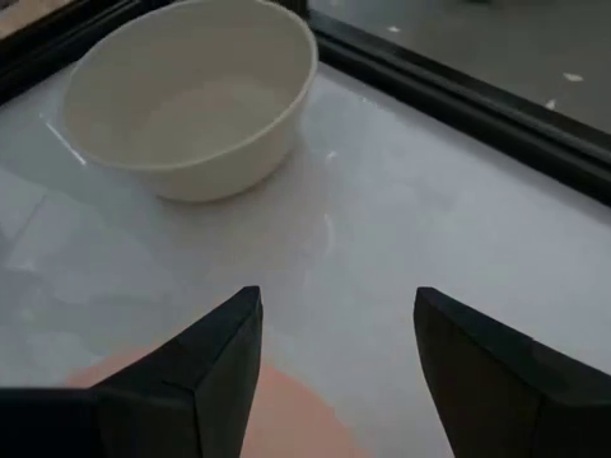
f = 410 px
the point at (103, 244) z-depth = 28 centimetres
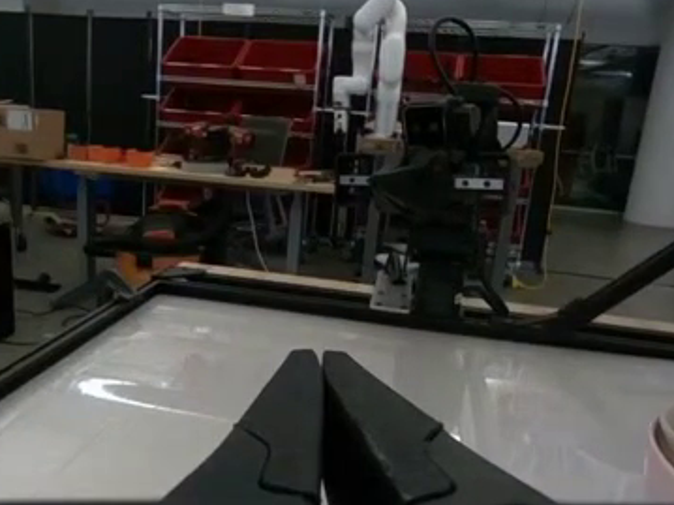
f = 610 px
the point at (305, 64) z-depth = 360 centimetres
